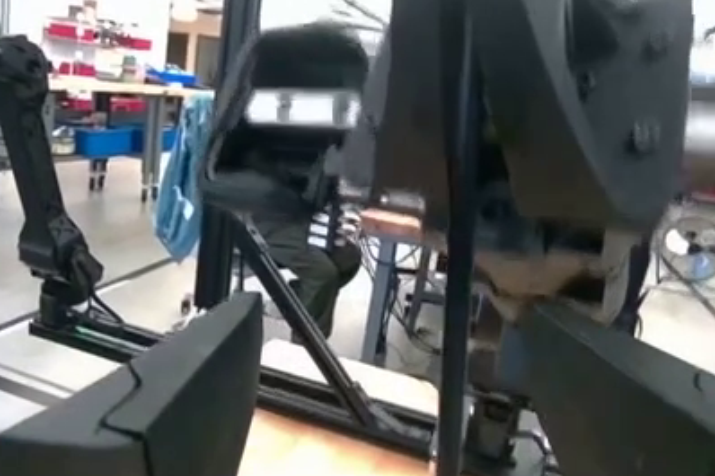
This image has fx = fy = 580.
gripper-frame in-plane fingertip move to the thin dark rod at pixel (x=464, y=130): Right 13 millimeters / up 31 millimeters
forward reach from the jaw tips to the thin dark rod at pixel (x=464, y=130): 20 millimeters
